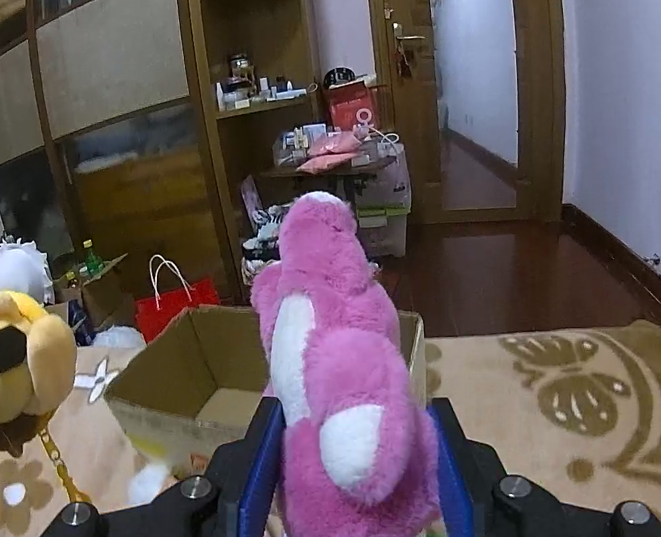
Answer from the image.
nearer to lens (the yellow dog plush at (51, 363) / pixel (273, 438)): pixel (273, 438)
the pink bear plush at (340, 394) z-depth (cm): 9
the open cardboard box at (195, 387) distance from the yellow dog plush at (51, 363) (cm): 27
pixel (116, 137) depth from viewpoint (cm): 140
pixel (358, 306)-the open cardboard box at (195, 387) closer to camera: pixel (358, 306)
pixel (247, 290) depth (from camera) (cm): 142
